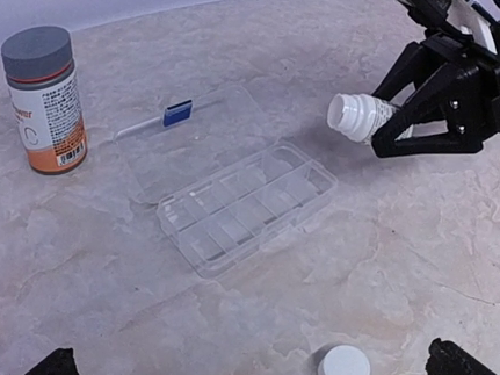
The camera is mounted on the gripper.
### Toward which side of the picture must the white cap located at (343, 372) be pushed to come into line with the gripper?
Left.

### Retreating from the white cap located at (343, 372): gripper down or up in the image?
Up.

